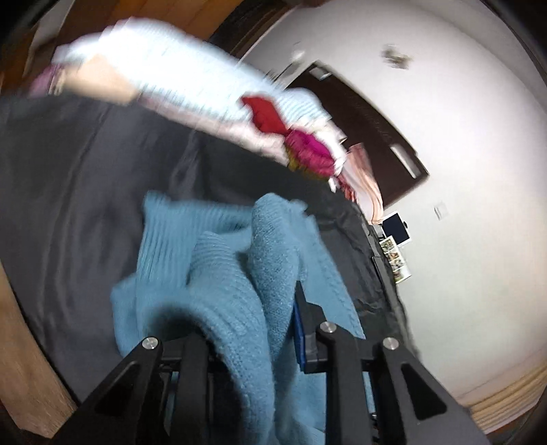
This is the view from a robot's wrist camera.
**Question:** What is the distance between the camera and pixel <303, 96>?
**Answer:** 5.0 ft

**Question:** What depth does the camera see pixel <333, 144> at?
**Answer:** 4.5 ft

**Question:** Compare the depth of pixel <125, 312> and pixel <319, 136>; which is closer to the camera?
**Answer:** Pixel <125, 312>

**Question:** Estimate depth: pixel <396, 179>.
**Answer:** 4.4 ft

